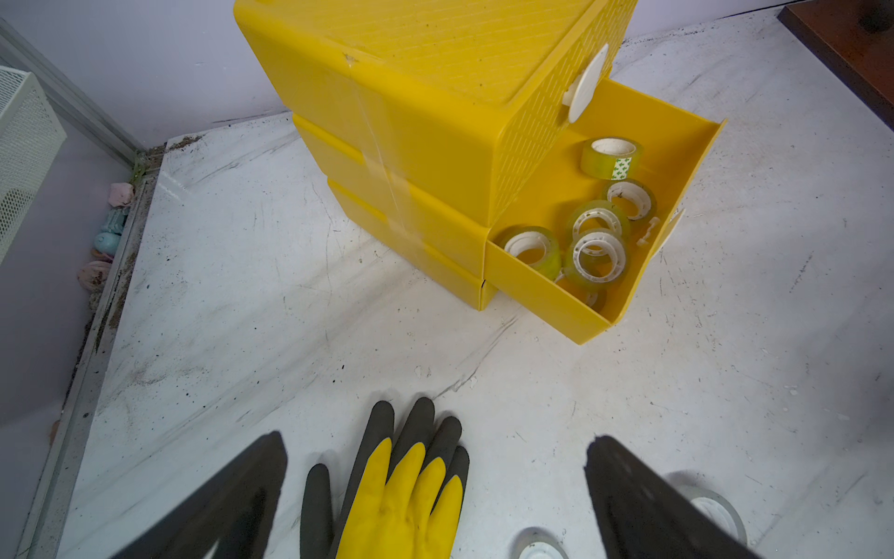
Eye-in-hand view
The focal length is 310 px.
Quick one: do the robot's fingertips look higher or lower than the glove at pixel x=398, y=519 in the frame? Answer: Higher
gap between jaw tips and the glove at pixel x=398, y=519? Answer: Approximately 8.1 in
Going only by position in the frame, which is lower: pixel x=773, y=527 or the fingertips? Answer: Pixel x=773, y=527
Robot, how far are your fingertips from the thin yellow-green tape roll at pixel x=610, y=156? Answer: Approximately 10.6 in
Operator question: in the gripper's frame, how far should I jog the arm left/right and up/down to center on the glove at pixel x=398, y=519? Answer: 1.3 in left; 7.3 in down
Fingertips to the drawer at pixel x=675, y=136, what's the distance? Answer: Approximately 12.0 in
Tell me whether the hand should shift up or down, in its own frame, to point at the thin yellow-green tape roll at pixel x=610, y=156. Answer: Up
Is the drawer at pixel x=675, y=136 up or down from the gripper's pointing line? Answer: Up
